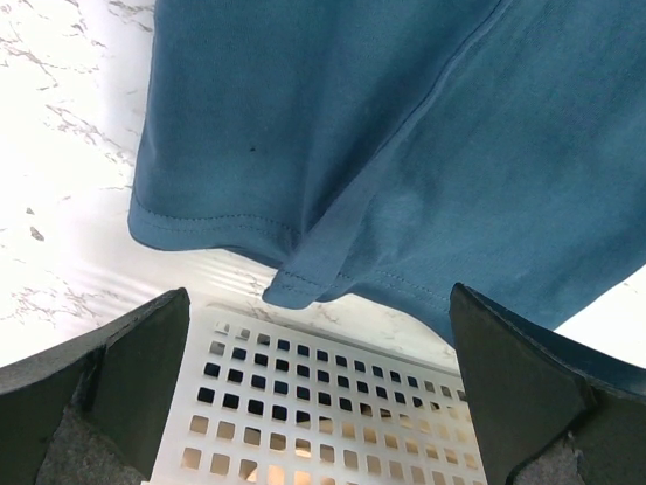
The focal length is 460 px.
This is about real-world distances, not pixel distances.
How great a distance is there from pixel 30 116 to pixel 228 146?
81 mm

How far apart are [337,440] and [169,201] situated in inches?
4.68

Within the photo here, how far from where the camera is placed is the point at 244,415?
7.28 inches

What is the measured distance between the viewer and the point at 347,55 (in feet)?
0.464

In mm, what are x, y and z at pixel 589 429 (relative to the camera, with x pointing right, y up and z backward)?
(42, -29, -72)

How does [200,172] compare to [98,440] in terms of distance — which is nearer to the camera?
[98,440]

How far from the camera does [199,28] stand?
13.3cm

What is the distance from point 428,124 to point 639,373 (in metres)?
0.106

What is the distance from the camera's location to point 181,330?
0.142 metres

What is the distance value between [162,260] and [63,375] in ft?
0.490

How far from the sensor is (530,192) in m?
0.176

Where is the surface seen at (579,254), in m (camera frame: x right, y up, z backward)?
(0.108, -0.005, -0.192)

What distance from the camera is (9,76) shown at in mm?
163

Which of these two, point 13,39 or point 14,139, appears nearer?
point 13,39

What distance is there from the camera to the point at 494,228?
187mm

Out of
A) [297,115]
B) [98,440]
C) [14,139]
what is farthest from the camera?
[14,139]

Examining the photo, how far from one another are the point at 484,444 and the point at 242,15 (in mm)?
137

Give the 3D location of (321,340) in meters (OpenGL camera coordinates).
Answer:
(-0.001, -0.052, -0.243)

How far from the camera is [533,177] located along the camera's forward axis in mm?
171

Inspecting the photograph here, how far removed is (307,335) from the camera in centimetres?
24.3

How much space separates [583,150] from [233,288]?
16.7 centimetres

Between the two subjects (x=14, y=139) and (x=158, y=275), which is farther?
(x=158, y=275)

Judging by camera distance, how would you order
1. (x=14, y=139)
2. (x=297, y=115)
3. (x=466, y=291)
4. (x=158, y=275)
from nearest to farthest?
1. (x=466, y=291)
2. (x=297, y=115)
3. (x=14, y=139)
4. (x=158, y=275)
